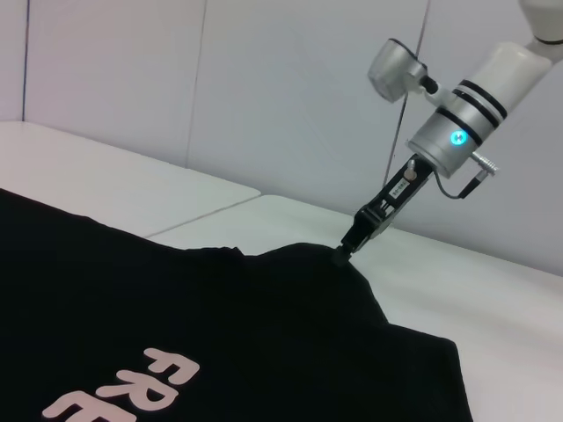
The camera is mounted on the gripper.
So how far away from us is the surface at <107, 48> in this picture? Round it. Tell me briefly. Roughly 0.98 meters.
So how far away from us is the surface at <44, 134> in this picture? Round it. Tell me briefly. Roughly 1.02 meters.
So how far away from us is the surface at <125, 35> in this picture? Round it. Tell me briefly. Roughly 0.96 meters.
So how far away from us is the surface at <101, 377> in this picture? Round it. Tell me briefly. Roughly 0.37 meters.
